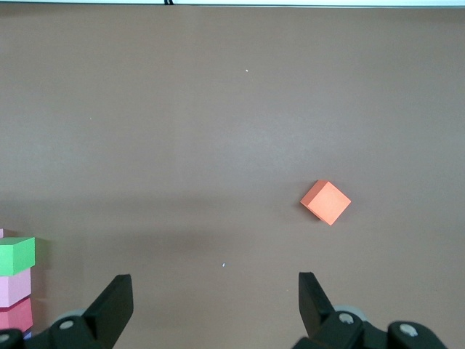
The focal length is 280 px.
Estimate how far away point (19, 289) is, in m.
0.553
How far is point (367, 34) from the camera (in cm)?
57.4
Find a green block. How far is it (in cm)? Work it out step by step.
Location: (17, 250)
Opposite edges: (17, 238), (17, 273)
Apparent size = 273 - 238 = 35 px
True size: about 6.7 cm
Depth = focal length * true size / apparent size = 280 * 6.7 / 35 = 53.6 cm
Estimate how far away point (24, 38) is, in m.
0.573
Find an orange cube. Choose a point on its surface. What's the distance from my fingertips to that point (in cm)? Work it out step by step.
Where the fingertips would meet: pixel (215, 278), depth: about 16.4 cm
Orange cube: pixel (325, 200), depth: about 52.7 cm
Forward = object depth - fingertip depth = 52.7 - 16.4 = 36.3 cm
Right of the fingertips: about 18.1 cm
Down from the fingertips: about -1.4 cm
Straight-line distance = sqrt(forward^2 + right^2 + down^2) = sqrt(36.3^2 + 18.1^2 + (-1.4)^2) = 40.6 cm
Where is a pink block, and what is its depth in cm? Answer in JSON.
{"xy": [15, 287], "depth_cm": 54.4}
